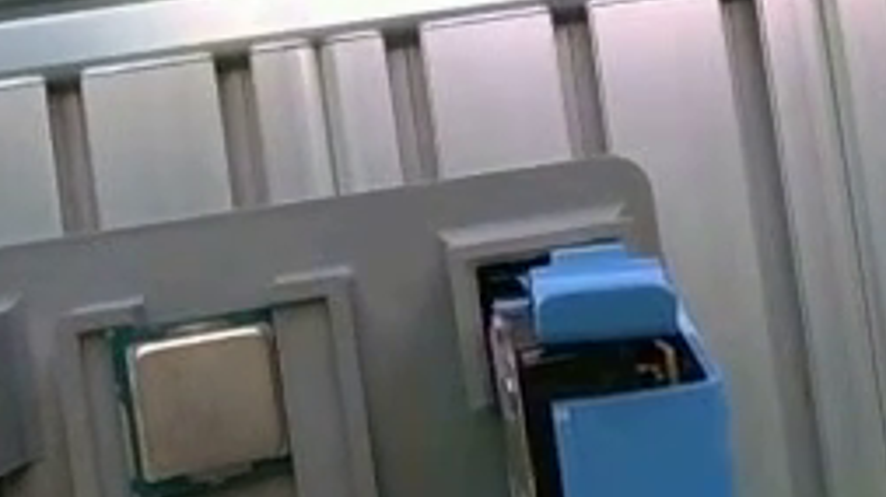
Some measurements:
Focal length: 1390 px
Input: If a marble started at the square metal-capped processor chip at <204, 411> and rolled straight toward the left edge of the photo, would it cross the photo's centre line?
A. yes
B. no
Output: B. no
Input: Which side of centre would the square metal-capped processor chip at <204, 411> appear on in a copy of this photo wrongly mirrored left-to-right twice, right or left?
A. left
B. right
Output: A. left
